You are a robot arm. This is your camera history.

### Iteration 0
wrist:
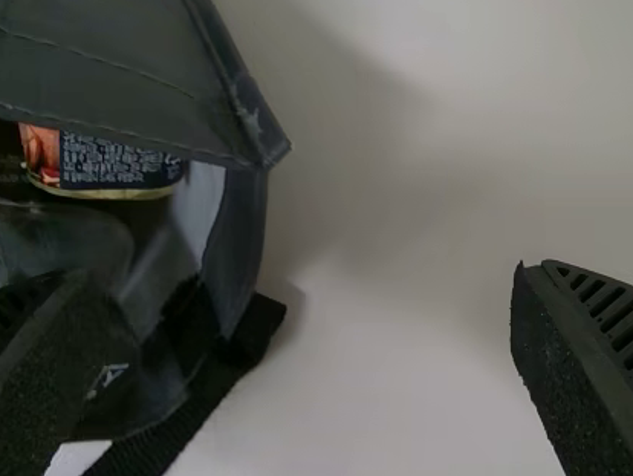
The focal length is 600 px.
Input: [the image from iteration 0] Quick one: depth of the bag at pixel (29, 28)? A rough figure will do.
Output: Its depth is about 0.14 m.

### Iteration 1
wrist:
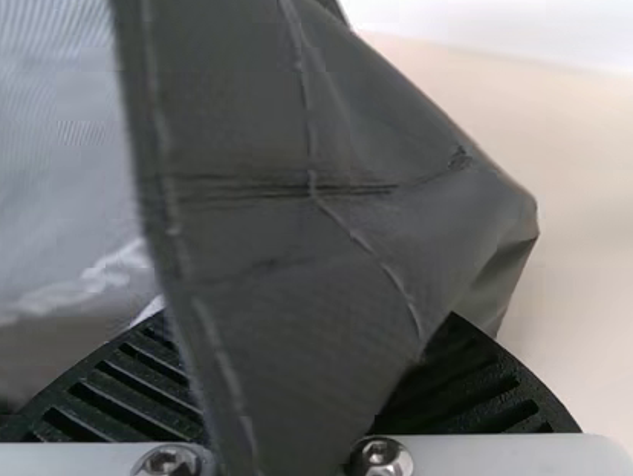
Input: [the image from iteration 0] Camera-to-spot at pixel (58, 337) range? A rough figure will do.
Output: About 0.10 m from the camera.
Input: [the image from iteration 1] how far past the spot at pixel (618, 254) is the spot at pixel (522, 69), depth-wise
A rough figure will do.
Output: Close to 0.09 m.
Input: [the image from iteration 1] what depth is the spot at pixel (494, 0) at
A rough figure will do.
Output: 0.45 m, roughly.
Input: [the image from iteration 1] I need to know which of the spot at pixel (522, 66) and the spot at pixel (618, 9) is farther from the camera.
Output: The spot at pixel (522, 66) is the more distant one.
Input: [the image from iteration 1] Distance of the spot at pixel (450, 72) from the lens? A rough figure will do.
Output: Looks like 0.52 m.
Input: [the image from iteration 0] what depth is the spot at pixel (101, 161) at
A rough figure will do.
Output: Roughly 0.19 m from the viewpoint.
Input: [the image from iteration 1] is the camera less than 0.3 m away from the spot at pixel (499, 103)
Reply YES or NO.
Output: NO
